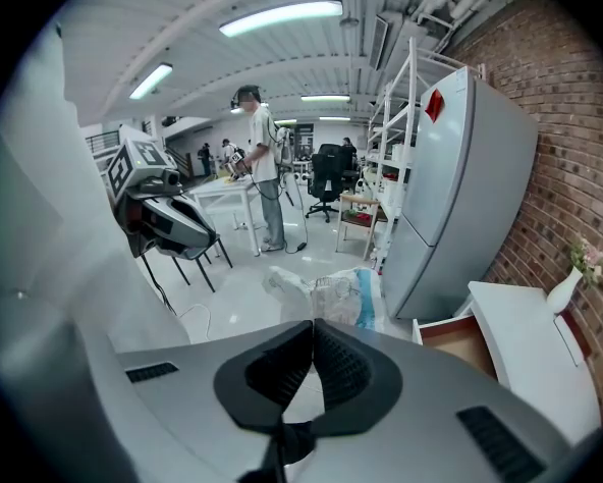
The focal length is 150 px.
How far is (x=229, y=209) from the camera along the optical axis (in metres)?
1.500

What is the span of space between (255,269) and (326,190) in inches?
62.12

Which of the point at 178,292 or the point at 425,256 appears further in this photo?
the point at 178,292

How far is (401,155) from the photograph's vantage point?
3.581 ft

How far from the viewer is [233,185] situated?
1359mm

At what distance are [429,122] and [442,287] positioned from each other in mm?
1048

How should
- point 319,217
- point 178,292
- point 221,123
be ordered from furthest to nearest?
point 221,123, point 319,217, point 178,292

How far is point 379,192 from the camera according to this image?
2.011 meters

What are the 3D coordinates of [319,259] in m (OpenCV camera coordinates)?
(0.201, 0.203, 1.732)

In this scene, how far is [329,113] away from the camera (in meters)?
4.623

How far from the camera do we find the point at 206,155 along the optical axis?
499.9 cm

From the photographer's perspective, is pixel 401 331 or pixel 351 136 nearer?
pixel 401 331

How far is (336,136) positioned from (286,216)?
4399mm

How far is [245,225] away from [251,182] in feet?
3.503

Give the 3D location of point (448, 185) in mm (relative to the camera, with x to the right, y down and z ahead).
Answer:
(661, -252, 503)

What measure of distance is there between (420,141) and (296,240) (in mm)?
1689

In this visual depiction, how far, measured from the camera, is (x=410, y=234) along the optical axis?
2.872ft

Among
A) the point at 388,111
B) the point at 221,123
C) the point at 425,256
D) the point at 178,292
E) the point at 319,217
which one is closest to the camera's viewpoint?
the point at 425,256

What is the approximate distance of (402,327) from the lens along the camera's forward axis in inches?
38.39

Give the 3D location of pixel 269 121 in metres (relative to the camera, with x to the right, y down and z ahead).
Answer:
(-0.299, -1.059, 1.161)

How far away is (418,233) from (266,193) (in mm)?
1308

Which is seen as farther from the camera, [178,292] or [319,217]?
[319,217]

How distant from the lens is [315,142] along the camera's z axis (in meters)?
5.220
